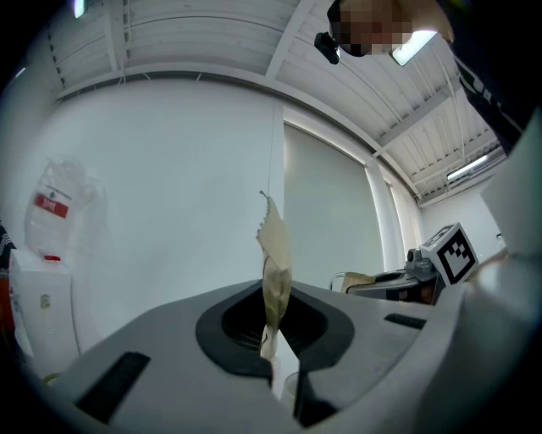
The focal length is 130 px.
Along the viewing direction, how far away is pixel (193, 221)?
19.9 inches.
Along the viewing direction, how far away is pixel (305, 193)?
40.9 inches.
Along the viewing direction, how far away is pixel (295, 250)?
32.8 inches.
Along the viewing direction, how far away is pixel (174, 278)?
16.1 inches.
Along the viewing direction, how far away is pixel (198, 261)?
18.2 inches.
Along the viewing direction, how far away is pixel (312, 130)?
56.0 inches.
